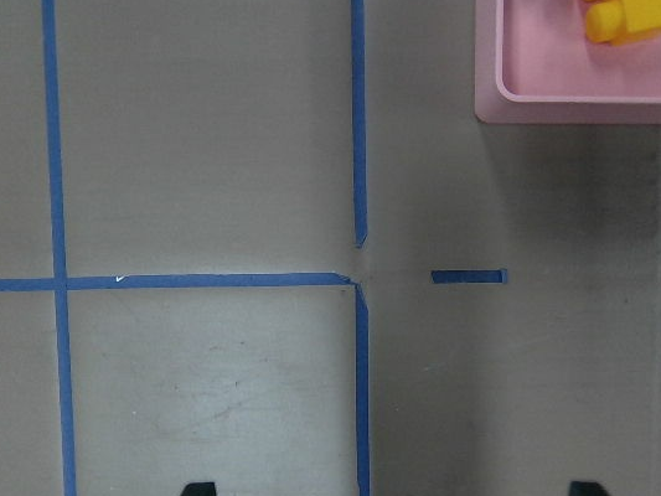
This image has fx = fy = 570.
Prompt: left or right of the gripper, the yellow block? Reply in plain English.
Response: right

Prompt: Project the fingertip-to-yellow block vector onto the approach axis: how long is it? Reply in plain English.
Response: 27.7 cm along the approach axis.

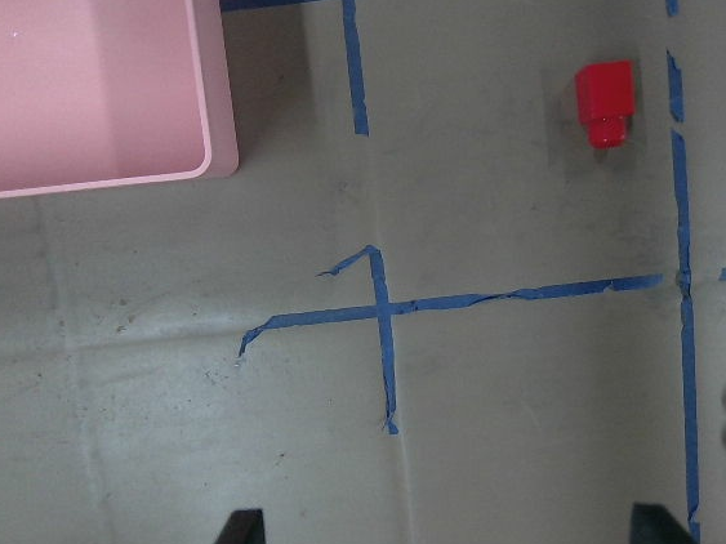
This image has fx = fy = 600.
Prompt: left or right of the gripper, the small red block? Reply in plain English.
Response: right

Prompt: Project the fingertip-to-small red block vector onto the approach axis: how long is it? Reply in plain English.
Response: 27.9 cm along the approach axis.

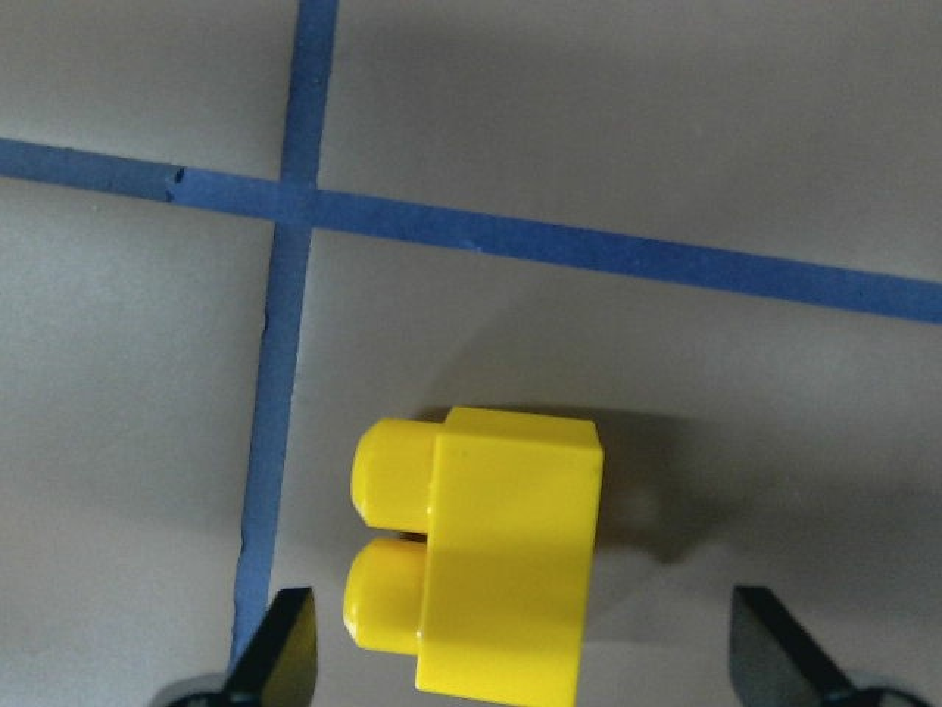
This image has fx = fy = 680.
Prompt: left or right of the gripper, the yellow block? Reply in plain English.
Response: left

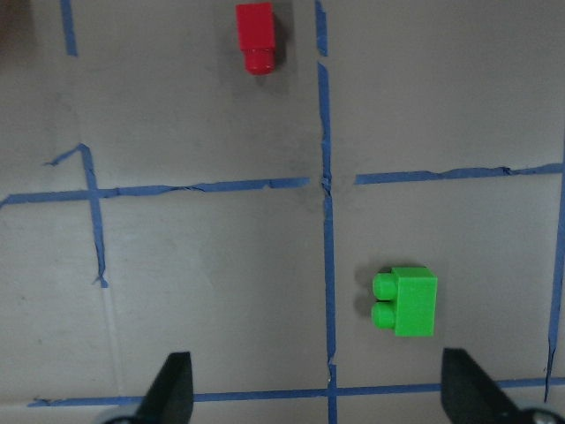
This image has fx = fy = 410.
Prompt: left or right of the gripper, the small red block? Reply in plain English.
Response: left

